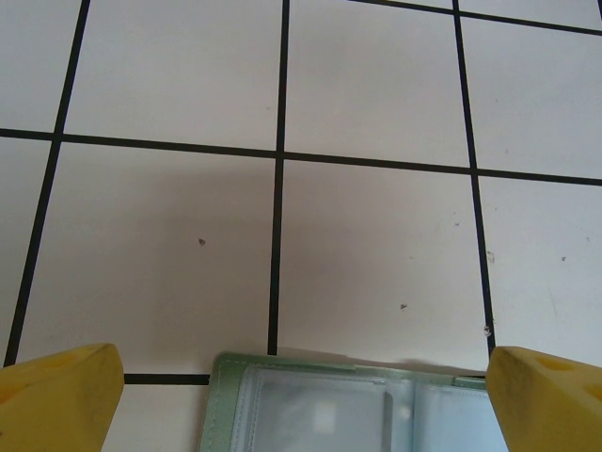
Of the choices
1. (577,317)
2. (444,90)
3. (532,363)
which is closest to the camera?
(532,363)

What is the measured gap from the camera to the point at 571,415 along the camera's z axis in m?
0.067

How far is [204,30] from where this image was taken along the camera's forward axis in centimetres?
18.9

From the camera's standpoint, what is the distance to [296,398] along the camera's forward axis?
0.151 m

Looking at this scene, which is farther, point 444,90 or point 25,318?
point 444,90

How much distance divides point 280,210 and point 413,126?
0.083 m

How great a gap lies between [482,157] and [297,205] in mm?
102

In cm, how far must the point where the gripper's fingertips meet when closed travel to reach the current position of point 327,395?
6.9

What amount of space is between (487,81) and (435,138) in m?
0.052

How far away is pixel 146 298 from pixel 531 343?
174 mm

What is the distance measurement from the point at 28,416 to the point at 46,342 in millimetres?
97

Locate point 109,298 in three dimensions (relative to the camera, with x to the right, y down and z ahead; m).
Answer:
(-0.077, 0.028, 0.151)

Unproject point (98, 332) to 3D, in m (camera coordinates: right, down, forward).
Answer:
(-0.080, 0.042, 0.147)

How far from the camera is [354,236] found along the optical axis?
172 millimetres

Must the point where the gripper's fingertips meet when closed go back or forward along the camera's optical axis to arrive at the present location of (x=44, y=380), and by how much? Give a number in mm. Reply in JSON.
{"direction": "back", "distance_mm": 24}

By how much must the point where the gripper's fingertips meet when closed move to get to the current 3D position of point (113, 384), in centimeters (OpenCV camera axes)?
(-4.7, 0.4, -0.3)

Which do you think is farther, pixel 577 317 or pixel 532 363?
pixel 577 317

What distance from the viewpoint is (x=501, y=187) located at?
7.47 inches

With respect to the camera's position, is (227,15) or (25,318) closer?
(25,318)

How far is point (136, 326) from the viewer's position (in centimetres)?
15.0

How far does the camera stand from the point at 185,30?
18.7cm

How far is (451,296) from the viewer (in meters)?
0.171

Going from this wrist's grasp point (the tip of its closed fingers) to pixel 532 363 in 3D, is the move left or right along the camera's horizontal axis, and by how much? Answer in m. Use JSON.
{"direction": "right", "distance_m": 0.049}

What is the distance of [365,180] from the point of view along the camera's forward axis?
0.590 feet

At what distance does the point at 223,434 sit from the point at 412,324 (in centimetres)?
9.1

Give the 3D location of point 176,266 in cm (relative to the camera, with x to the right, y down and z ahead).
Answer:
(-5.2, 1.6, 15.8)

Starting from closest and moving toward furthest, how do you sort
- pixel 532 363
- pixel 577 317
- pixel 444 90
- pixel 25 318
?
pixel 532 363
pixel 25 318
pixel 577 317
pixel 444 90
